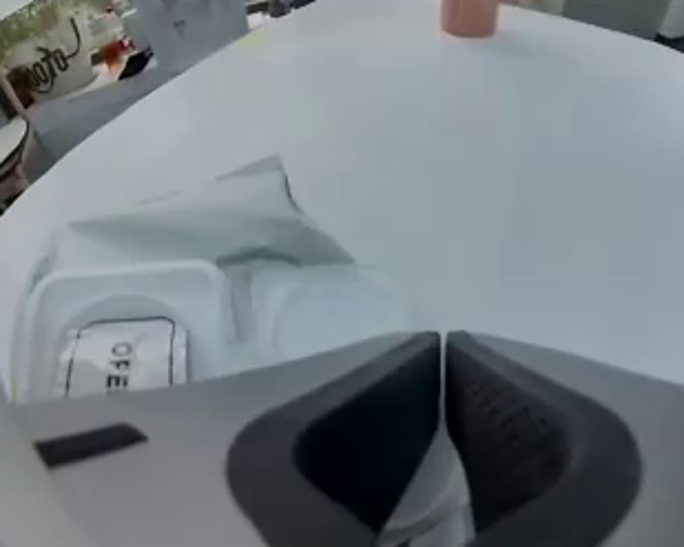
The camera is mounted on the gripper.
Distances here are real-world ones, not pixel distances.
1. distance from the point at (459,293) to the point at (667,125)?
21.5 centimetres
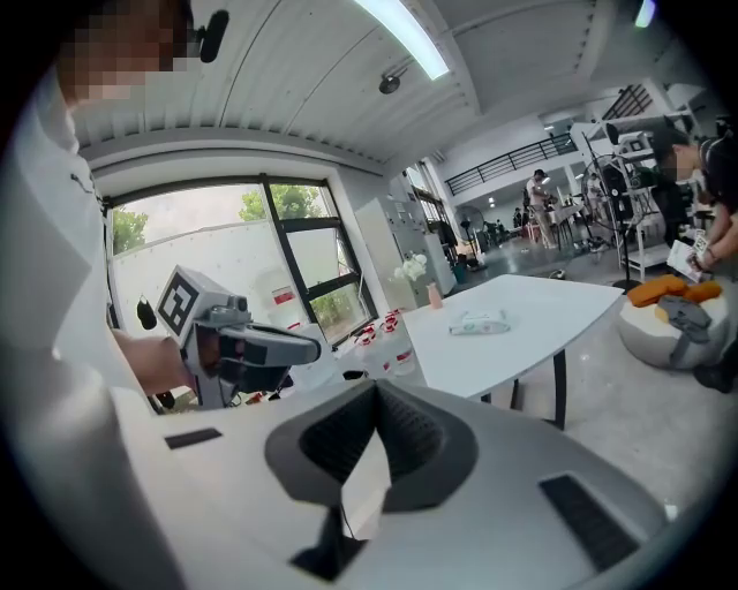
2. distance from the point at (348,341) to the point at (255,262)?
135.2 centimetres
